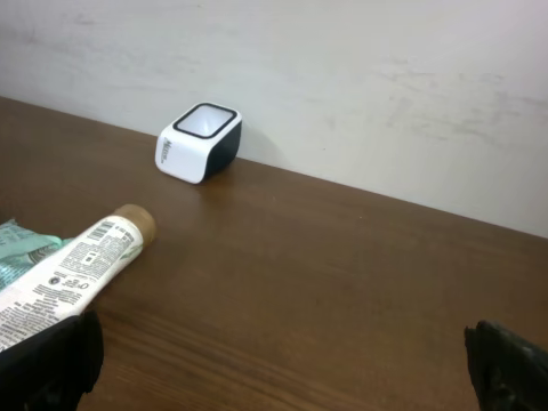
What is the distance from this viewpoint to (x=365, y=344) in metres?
0.331

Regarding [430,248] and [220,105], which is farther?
[220,105]

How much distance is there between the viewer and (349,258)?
44.5 centimetres

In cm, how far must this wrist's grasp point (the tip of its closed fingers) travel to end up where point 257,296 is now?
27.5

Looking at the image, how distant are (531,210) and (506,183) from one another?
0.061 m

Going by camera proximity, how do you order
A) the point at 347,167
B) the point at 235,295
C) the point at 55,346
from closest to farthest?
1. the point at 55,346
2. the point at 235,295
3. the point at 347,167

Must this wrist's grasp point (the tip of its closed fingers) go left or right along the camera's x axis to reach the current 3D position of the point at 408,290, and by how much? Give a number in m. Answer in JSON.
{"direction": "right", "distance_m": 0.149}

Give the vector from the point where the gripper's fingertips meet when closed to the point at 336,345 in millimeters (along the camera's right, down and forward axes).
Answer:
(54, 89, 231)

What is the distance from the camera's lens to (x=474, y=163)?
56.5cm

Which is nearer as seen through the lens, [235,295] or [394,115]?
[235,295]

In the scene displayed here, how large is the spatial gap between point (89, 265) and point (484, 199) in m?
0.565

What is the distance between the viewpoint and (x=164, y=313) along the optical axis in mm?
326

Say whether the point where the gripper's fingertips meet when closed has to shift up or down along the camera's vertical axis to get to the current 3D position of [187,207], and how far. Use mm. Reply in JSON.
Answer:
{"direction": "up", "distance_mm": 32}

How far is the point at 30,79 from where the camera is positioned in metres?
0.723

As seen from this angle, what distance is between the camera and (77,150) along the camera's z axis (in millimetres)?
587

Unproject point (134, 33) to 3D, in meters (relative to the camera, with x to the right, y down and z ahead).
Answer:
(-0.237, -0.292, 0.626)

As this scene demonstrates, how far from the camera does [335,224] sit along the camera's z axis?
1.680 feet

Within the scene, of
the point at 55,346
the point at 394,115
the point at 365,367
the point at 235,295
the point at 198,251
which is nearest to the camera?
the point at 55,346

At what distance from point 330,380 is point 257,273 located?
0.136 meters

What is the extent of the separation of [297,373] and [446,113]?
0.440 metres

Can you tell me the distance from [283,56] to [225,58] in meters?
0.098

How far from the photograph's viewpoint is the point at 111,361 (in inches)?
10.92

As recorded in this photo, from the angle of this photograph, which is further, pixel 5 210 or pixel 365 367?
pixel 5 210

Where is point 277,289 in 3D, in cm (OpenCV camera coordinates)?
(0.4, 8.5, 37.7)

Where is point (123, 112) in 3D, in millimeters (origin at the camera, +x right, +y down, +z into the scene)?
(-283, -176, 698)

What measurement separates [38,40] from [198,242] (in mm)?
558

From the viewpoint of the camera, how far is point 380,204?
0.590 m
